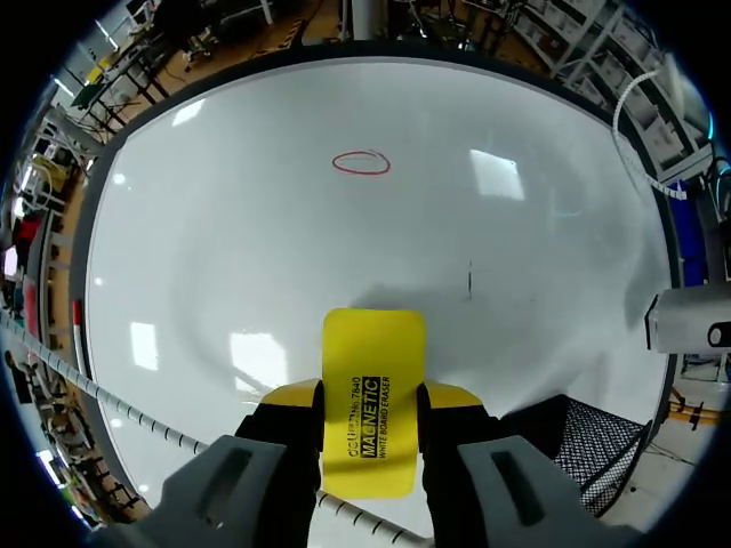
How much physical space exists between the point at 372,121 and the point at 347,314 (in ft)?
0.50

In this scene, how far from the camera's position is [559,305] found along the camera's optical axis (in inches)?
5.69

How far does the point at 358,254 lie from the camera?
14.9cm

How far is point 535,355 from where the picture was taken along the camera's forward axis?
140 millimetres

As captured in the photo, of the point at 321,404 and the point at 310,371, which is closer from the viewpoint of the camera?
the point at 321,404

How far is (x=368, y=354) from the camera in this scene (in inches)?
3.94

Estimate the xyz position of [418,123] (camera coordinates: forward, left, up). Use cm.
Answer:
(16.1, -3.8, 12.4)

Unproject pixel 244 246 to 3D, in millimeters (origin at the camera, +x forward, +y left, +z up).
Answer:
(149, 87, 23)

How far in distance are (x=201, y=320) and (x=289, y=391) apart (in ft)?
0.36

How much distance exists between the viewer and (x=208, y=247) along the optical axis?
0.490ft

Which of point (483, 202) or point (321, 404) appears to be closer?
point (321, 404)

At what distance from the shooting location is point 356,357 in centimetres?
9.9

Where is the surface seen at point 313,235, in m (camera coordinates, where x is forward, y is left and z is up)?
(0.150, 0.037, 0.028)

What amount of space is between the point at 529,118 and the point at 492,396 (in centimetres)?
26.2

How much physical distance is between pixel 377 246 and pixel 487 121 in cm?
15.7

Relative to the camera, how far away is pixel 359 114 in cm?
16.2

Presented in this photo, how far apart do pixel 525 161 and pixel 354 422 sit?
227 millimetres

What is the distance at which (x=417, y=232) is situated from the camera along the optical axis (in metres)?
0.15

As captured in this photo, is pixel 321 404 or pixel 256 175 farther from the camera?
pixel 256 175

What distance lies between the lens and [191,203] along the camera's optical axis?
15.4 cm

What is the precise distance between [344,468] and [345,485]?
1.2 centimetres
